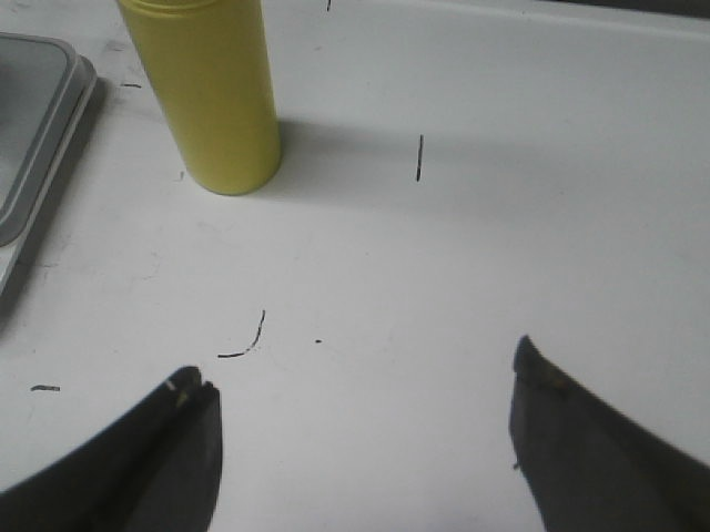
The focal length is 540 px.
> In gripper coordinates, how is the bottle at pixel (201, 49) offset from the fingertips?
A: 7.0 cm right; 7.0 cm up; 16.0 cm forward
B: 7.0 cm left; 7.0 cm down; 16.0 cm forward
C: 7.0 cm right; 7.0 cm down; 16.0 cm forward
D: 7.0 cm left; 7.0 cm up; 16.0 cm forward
D: 7.0 cm left; 7.0 cm up; 16.0 cm forward
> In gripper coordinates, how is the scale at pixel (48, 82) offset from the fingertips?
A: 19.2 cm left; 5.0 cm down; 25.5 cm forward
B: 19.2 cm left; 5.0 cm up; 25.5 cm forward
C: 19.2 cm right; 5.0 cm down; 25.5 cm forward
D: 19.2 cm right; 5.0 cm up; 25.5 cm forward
B: 19.2 cm left; 5.0 cm up; 25.5 cm forward
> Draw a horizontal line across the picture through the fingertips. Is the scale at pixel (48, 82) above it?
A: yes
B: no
A: yes
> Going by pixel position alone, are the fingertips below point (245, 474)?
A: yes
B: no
B: no
